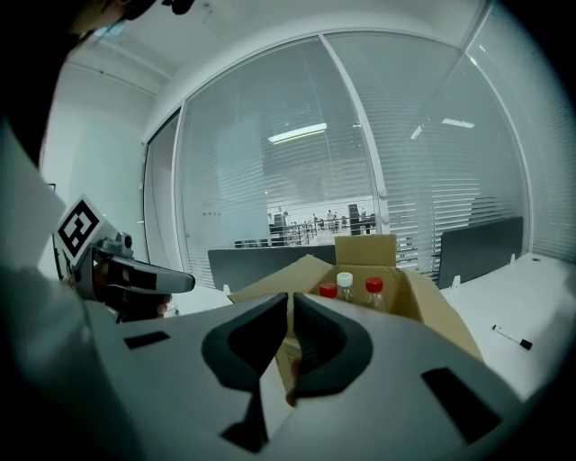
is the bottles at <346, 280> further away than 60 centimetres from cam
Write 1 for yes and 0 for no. 0
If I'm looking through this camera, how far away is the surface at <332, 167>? About 53.4 centimetres
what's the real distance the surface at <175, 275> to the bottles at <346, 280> About 28.4 centimetres
